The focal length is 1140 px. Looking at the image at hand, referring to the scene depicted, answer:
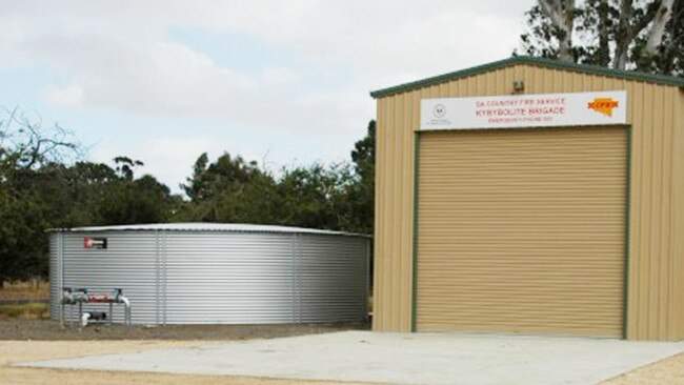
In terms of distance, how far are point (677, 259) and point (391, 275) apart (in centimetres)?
611

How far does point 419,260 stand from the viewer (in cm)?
2527

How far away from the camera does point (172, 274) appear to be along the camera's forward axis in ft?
89.7

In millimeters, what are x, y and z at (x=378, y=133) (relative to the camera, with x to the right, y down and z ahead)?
(818, -1340, 25656)

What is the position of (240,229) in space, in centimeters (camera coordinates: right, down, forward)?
(-247, 91, 2769)

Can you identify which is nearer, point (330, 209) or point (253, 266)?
point (253, 266)

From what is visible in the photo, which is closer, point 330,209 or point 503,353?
point 503,353

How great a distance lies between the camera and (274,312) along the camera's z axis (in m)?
28.0

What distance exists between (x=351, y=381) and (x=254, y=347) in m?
5.41

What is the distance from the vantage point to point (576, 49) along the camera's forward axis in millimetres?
44812

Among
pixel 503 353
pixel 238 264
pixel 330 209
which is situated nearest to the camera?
pixel 503 353

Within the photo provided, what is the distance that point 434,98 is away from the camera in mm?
25125

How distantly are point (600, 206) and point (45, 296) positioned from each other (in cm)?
3262

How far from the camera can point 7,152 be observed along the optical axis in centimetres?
3728

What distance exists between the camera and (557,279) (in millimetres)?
24141

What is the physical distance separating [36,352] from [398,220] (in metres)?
8.99

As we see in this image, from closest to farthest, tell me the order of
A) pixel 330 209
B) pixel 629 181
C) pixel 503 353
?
pixel 503 353, pixel 629 181, pixel 330 209

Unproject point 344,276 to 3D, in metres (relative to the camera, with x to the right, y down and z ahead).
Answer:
(0.07, 2.20, 29.95)

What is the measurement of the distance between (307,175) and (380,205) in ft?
79.0

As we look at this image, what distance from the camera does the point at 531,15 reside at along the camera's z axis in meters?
46.6

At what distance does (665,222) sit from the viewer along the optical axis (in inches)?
909

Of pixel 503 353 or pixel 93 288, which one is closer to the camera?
pixel 503 353

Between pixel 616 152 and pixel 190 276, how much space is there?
1041 centimetres
